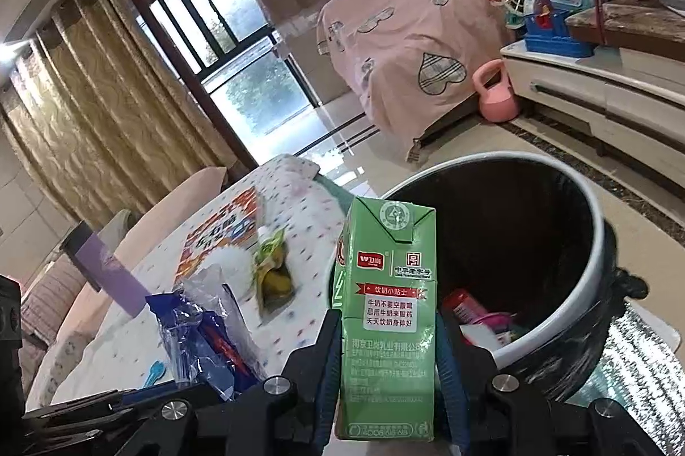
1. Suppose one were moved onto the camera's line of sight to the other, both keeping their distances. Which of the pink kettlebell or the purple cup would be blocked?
the pink kettlebell
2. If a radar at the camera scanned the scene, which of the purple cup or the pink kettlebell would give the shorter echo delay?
the purple cup
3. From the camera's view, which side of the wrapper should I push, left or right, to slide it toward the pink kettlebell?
left
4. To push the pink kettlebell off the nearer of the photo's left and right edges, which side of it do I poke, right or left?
left
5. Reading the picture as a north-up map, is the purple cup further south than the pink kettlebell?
yes
